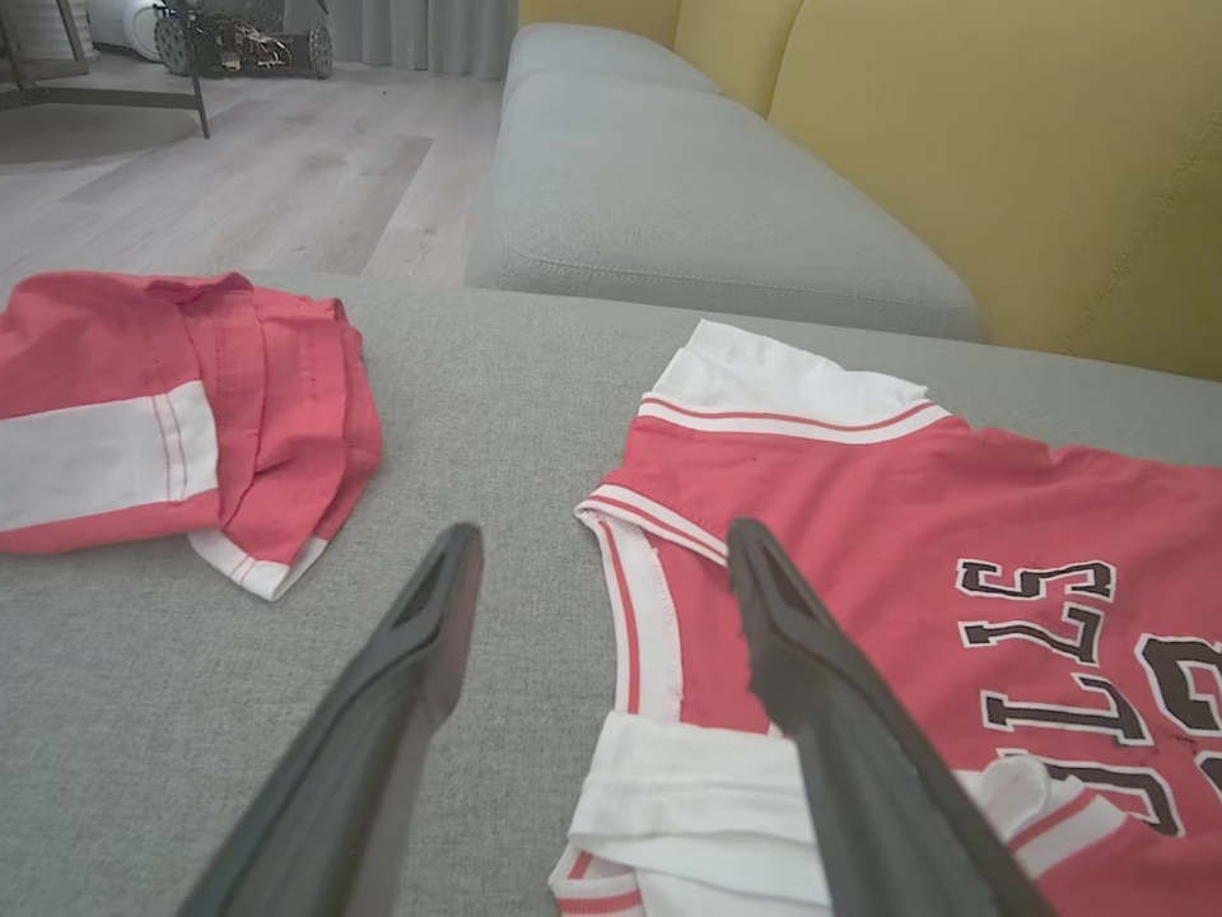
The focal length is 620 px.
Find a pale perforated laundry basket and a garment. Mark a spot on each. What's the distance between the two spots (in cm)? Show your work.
Pale perforated laundry basket: at (37, 36), depth ≈ 211.9 cm
Garment: at (145, 409), depth ≈ 22.1 cm
Offset in the image plane ≈ 248.4 cm
Depth offset = 211.9 - 22.1 = 189.8 cm
Straight-line distance = sqrt(offset in the image plane^2 + depth offset^2) = sqrt(248.4^2 + 189.8^2) = 312.6 cm
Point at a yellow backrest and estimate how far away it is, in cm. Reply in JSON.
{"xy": [1141, 154], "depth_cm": 55.3}
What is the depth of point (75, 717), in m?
0.18
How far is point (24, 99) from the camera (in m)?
1.76
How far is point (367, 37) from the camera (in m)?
3.04
